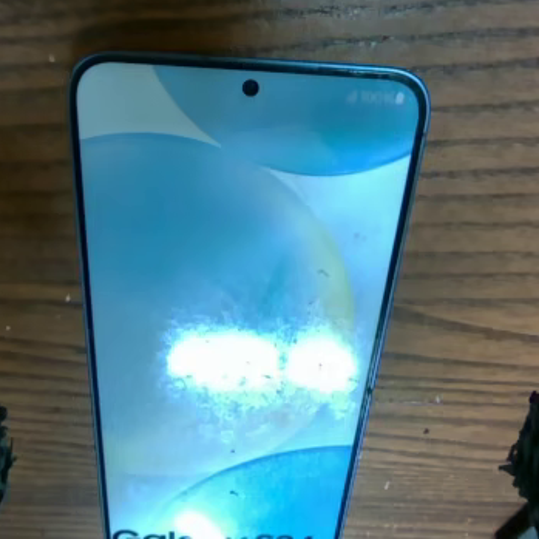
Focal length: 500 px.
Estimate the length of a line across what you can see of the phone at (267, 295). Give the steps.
True size: about 7.5 cm
Edge pixels: (84, 295), (391, 295)
Size in the image = 391 - 84 = 307 px
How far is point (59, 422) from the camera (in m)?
0.15
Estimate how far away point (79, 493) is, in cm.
16.1
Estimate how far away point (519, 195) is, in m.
0.12
